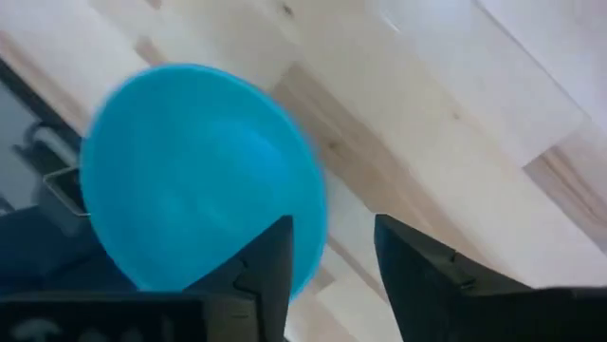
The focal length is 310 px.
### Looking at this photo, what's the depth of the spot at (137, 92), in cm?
16.6 cm

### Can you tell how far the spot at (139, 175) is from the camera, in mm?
201 mm

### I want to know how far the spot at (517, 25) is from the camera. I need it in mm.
171 mm

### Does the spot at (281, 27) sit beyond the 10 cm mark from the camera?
yes

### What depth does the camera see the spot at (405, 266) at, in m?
0.080 m

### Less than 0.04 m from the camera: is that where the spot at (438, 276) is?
no

